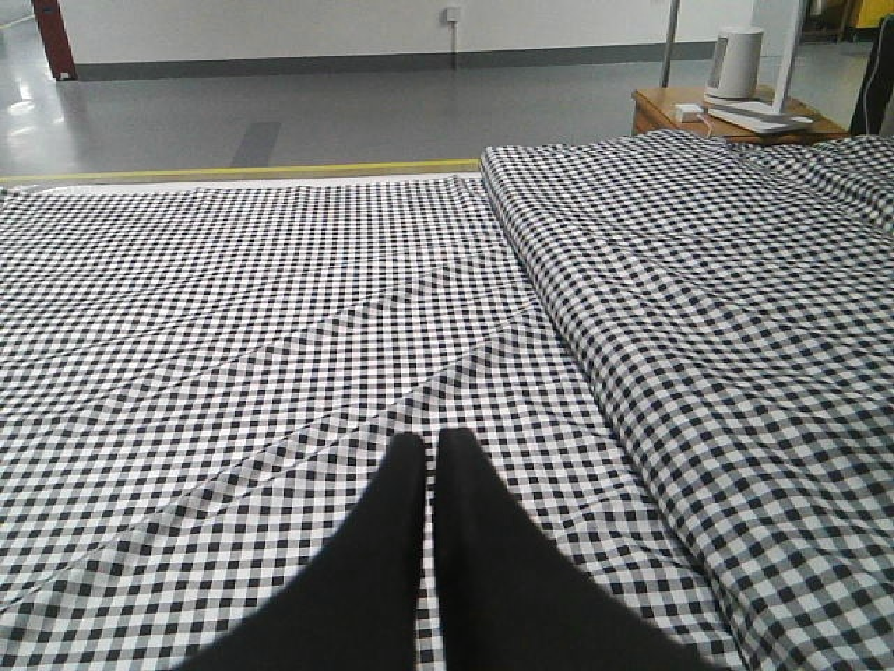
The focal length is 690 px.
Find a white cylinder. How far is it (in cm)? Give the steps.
Pixel: (736, 52)
Edge pixels: (714, 59), (758, 65)
Span in the image = sqrt((758 - 714)**2 + (65 - 59)**2) = 44 px
True span ~ 11.3 cm
Depth = focal length * true span / span in the image = 690 * 11.3 / 44 = 177.2 cm
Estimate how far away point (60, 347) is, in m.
0.947
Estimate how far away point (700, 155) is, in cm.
127.7
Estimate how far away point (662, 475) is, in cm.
64.9
